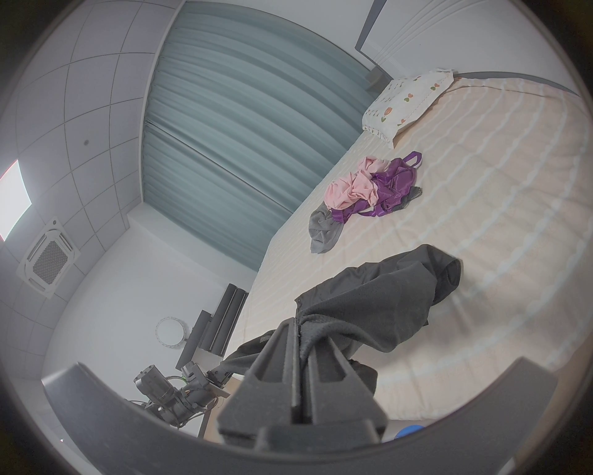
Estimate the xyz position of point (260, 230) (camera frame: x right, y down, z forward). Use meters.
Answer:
(-0.521, -0.110, 2.318)

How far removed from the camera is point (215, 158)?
1.69 m

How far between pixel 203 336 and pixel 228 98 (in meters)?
3.09

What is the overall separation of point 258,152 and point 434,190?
5.555 feet

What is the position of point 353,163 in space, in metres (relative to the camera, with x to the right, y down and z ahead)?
(0.345, -0.446, 0.883)

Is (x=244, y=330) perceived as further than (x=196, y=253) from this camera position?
No

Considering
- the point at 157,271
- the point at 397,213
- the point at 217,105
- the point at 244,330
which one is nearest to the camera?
the point at 397,213

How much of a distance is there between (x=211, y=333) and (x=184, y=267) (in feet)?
4.33

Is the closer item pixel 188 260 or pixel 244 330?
pixel 244 330

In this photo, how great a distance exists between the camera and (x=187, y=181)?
1.96 meters

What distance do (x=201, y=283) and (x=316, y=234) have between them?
283.8 cm

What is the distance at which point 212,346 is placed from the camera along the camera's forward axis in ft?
6.52

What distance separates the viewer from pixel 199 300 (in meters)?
2.47

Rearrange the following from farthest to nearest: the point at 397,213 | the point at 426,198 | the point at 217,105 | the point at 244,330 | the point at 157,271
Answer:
the point at 157,271
the point at 217,105
the point at 244,330
the point at 397,213
the point at 426,198

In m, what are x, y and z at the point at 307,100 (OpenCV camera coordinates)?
(0.107, -1.243, 1.178)

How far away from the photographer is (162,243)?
92.18 inches

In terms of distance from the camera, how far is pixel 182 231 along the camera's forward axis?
263.6cm

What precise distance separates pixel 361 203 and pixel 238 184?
1.74 metres

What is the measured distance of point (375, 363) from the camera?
0.724ft

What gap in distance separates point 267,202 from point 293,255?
4.087 feet

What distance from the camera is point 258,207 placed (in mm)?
2057

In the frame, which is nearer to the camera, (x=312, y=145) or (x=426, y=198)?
(x=426, y=198)

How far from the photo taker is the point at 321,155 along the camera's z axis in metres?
1.50
